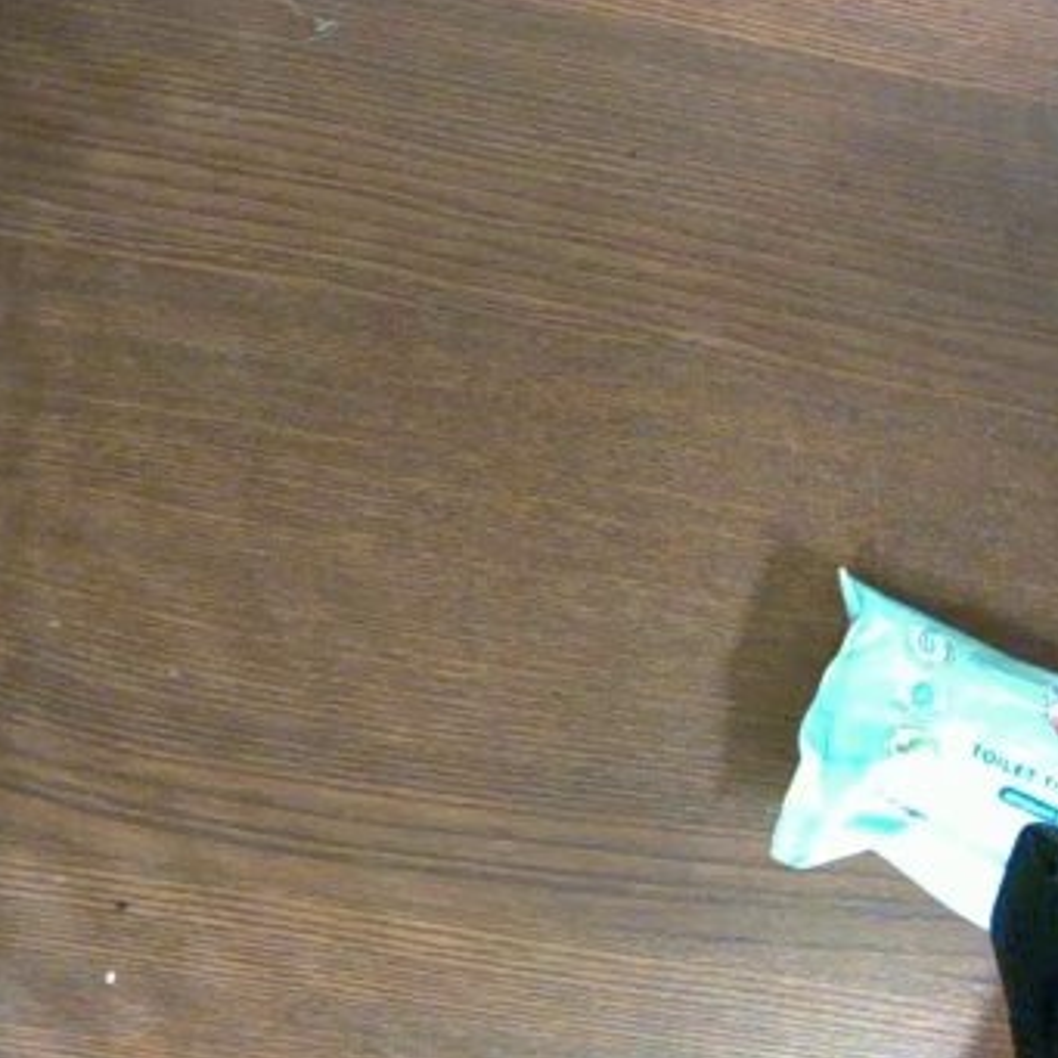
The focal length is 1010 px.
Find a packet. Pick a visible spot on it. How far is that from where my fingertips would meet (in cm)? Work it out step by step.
Where the fingertips would meet: pixel (431, 907), depth ≈ 9.5 cm
Packet: pixel (966, 746), depth ≈ 26.5 cm
Forward = object depth - fingertip depth = 26.5 - 9.5 = 17.0 cm
Right of the fingertips ≈ 14.0 cm
Down from the fingertips ≈ 1.8 cm
Total distance = √(forward² + right² + down²) = √(17.0² + 14.0² + 1.8²) = 22.1 cm
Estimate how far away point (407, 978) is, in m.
0.282
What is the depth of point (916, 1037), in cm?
28.8
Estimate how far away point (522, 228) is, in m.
0.312
